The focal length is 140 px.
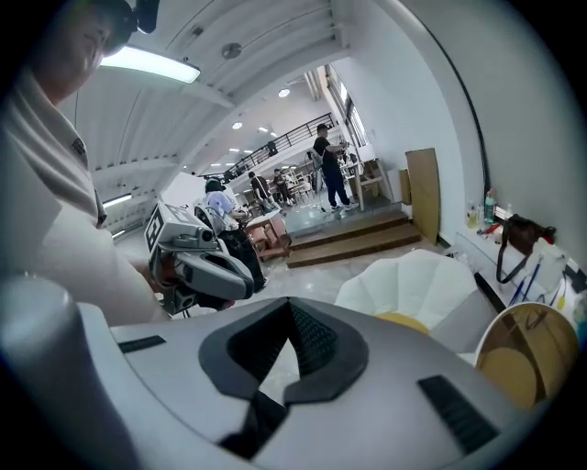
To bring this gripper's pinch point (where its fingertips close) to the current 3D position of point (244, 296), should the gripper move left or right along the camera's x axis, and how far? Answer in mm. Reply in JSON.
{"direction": "left", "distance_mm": 47}

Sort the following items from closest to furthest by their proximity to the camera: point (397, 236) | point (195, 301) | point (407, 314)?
1. point (195, 301)
2. point (407, 314)
3. point (397, 236)

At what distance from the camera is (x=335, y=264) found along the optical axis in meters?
1.70

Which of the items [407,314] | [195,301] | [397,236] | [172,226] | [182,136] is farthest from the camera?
[182,136]

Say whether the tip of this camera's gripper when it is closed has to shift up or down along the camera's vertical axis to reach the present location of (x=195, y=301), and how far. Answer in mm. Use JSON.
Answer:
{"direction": "down", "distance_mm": 60}

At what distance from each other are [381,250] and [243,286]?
5.991 ft

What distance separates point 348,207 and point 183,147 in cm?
363.4

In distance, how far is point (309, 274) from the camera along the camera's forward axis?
1731mm

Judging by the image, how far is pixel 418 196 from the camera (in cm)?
134.3

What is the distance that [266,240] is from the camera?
8.745 feet

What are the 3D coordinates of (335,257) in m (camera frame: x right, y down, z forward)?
(0.577, 0.345, 1.757)

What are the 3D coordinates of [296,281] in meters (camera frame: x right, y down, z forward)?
(0.071, 0.646, 1.726)

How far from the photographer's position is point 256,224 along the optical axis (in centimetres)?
224.6

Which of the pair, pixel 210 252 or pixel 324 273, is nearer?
pixel 210 252

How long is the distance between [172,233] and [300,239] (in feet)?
7.15

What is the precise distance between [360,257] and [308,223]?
1263 millimetres

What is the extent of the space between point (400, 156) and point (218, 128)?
3.04 m

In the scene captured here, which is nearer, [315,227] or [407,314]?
[407,314]

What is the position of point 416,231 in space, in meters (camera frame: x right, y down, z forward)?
(1.561, 0.008, 1.379)

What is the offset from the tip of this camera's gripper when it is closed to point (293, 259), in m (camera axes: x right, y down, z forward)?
(0.034, 0.366, 1.931)

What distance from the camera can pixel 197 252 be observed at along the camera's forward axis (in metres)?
0.18

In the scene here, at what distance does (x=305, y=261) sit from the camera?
1898 mm

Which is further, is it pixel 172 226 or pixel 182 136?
pixel 182 136

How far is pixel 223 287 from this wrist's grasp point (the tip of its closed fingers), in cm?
8.0

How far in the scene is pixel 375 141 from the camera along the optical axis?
2235 mm

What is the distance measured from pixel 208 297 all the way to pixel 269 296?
1.63m

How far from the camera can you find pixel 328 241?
6.624 ft
